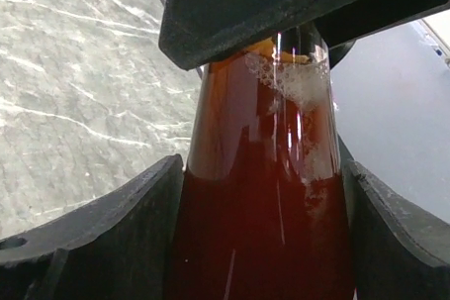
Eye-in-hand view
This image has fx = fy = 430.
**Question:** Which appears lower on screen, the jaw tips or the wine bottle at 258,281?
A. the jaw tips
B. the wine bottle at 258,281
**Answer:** B

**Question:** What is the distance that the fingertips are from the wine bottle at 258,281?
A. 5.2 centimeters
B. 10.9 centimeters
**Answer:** A

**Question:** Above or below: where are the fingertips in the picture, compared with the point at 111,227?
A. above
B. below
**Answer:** A

